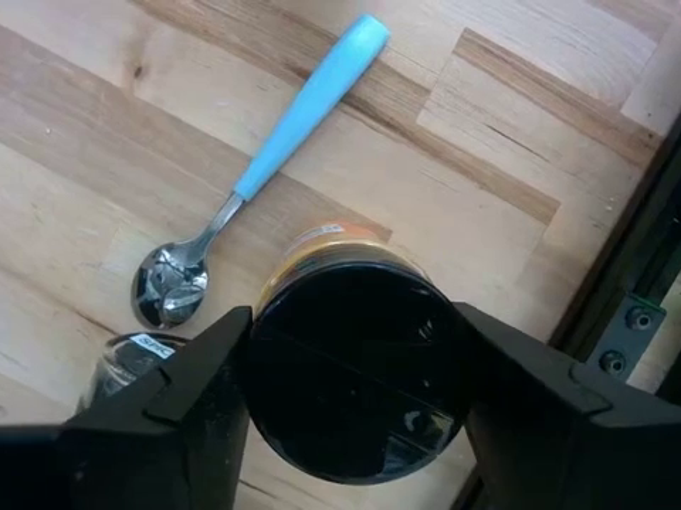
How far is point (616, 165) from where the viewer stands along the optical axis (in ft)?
0.664

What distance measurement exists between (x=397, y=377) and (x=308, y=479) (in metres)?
0.144

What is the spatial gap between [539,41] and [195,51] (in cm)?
14.2

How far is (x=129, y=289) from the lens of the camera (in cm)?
19.5

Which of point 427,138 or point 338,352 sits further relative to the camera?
point 427,138

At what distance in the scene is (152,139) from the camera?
0.621ft

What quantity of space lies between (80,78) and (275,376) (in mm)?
166

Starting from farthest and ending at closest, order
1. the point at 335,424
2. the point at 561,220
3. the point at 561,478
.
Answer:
1. the point at 561,220
2. the point at 335,424
3. the point at 561,478

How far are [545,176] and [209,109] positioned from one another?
0.474ft

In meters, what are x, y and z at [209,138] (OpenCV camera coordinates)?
(-0.055, -0.049, 0.191)

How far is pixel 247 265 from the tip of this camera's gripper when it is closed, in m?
0.099

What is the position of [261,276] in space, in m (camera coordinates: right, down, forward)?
(-0.034, 0.009, 0.198)

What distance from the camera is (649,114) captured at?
0.201m

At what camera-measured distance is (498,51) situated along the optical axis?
0.637 feet

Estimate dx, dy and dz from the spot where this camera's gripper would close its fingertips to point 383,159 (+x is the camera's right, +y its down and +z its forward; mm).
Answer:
(13, -59, 87)

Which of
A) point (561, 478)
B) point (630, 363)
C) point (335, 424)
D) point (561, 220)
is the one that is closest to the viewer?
point (561, 478)

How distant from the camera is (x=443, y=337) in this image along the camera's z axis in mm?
92

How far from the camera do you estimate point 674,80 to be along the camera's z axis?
0.200 m

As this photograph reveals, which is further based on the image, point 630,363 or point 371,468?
point 630,363

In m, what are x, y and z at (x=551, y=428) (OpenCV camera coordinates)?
(0.032, 0.027, 0.072)

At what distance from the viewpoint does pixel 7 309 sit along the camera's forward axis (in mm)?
193

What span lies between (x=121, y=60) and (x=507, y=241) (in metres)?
0.179

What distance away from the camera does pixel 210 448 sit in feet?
0.234

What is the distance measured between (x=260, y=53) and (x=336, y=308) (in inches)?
5.47

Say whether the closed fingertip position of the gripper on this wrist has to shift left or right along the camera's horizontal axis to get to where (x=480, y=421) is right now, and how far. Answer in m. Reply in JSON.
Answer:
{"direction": "right", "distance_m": 0.024}

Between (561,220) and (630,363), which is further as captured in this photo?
(561,220)

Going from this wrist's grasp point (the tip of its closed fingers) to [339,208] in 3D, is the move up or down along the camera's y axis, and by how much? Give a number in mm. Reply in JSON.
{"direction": "up", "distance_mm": 38}
